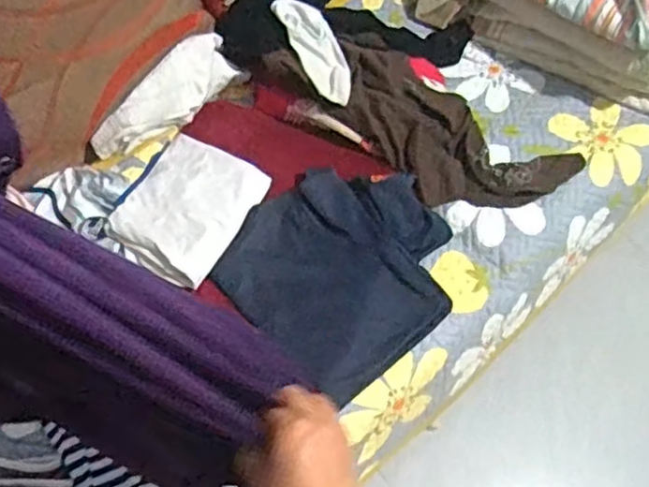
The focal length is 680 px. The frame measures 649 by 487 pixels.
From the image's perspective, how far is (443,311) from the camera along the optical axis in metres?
1.014

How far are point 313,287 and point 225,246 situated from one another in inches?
5.84

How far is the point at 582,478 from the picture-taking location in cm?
134.2

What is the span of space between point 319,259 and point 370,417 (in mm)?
246

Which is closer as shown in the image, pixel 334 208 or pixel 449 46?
pixel 334 208

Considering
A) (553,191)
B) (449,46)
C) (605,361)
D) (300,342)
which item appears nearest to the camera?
(300,342)

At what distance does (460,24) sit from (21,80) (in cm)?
75.1

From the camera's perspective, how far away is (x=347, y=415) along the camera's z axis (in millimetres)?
964

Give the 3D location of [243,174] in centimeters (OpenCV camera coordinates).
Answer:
(-12.9, -10.9, 107.4)

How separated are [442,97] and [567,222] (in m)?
0.294

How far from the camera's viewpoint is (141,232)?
1042 mm

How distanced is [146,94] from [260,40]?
210 millimetres

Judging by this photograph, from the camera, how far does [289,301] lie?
1.031m

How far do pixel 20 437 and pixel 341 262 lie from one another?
517 mm

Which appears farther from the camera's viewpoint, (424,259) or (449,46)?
(449,46)

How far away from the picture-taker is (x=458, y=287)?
1034 millimetres

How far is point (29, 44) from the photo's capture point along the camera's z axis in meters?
0.998

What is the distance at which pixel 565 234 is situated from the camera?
42.99 inches

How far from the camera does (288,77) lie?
3.638ft

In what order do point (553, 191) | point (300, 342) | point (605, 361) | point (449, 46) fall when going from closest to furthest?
point (300, 342)
point (553, 191)
point (449, 46)
point (605, 361)

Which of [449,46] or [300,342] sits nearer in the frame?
[300,342]

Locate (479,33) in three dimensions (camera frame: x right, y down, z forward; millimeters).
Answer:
(282, -381, 1233)

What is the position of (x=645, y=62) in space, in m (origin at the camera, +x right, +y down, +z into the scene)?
(0.501, -0.282, 1.061)
